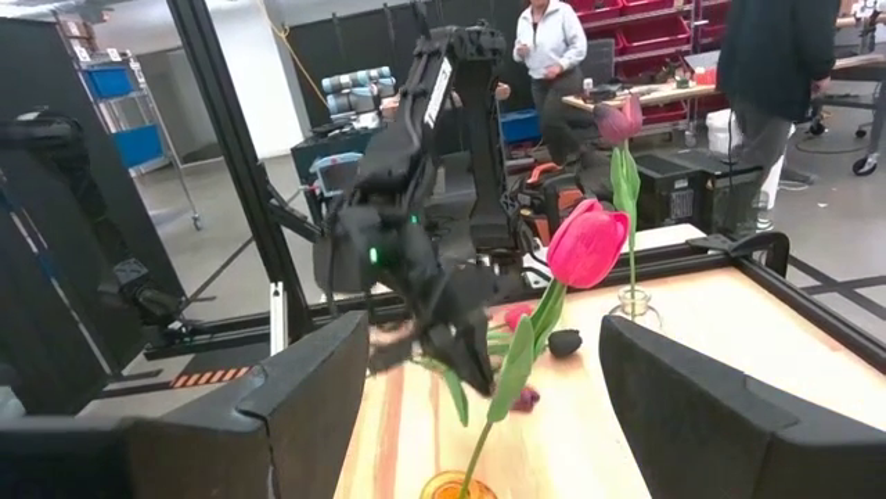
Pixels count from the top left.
Which sideways direction should the gripper take to stay clear of the green leaf @ (x=521, y=355)?
Answer:
left
which way from the gripper is the red tulip @ (x=589, y=240) in the image, left or right?
Answer:
right
Toward the green leaf @ (x=521, y=355) in the image: is the red tulip @ (x=589, y=240) moved up or down?
Answer:
down
Say the robot moves its gripper 30 cm forward in the direction it's pointing. Would the fingertips end up short of where they'd be level with the green leaf @ (x=521, y=355)? (Y/N)
Answer:
N
